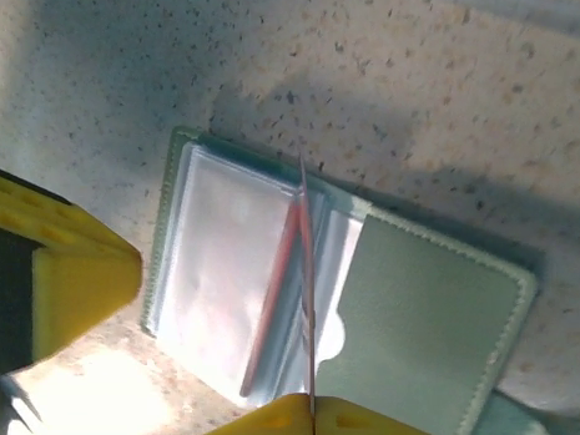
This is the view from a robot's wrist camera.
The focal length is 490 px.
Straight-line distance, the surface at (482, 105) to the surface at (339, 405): 10 centimetres.
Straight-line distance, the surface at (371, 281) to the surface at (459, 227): 3 centimetres.
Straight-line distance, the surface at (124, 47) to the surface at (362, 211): 16 centimetres.
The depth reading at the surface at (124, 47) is 25 centimetres.
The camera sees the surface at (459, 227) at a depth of 15 centimetres.
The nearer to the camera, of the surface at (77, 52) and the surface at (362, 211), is the surface at (362, 211).
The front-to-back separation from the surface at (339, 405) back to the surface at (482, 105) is 6 centimetres.
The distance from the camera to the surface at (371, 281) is 16 centimetres.
